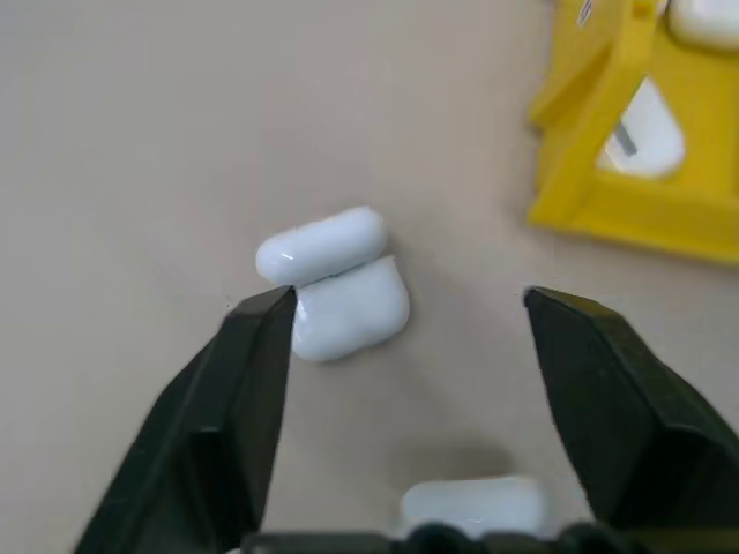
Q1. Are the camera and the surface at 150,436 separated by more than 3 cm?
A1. Yep.

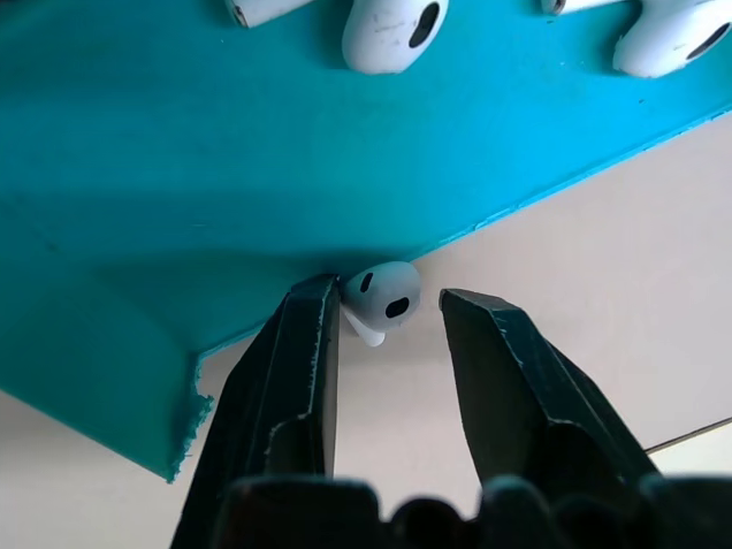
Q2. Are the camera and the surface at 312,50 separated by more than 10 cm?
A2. Nope.

